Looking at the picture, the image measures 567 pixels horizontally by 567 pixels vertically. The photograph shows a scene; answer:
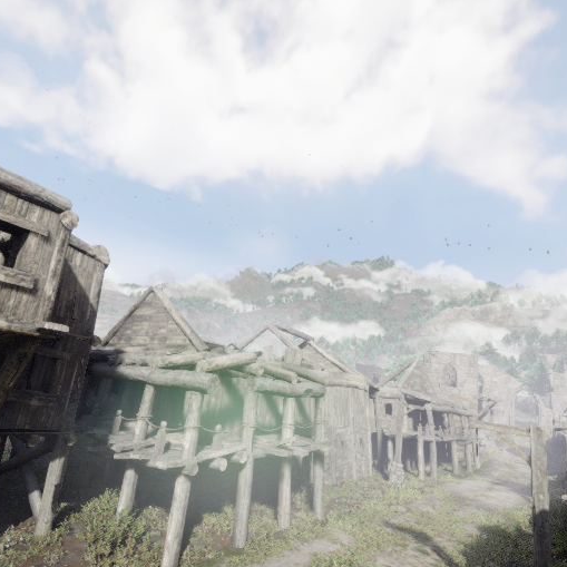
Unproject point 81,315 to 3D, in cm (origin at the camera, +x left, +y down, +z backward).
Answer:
(623, 101, -1049)

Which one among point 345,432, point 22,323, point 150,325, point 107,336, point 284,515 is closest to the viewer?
point 22,323

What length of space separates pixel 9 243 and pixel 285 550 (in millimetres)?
12234

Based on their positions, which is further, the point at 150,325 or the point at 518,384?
the point at 518,384

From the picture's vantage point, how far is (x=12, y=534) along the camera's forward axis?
30.1 feet

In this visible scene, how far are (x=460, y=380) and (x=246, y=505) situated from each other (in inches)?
1664

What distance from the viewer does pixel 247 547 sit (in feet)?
34.4

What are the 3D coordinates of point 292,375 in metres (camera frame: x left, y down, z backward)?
(-0.28, 3.62, -13.96)

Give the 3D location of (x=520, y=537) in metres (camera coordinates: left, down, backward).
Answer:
(-10.05, 10.89, -16.09)

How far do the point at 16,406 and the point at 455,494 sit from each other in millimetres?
22909

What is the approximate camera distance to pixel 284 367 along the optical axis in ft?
55.5

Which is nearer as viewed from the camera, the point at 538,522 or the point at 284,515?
the point at 538,522

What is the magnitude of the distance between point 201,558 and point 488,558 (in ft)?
33.5

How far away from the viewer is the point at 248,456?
36.9 feet

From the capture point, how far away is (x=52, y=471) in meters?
9.59

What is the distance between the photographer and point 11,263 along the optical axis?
29.5 ft

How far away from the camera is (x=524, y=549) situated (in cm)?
1465

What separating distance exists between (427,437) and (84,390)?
23.0 meters

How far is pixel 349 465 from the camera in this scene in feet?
68.7

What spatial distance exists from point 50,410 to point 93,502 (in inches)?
167

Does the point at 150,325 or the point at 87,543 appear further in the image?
the point at 150,325

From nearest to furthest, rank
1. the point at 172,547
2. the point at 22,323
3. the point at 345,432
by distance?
the point at 22,323 < the point at 172,547 < the point at 345,432

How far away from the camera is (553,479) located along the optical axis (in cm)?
3407
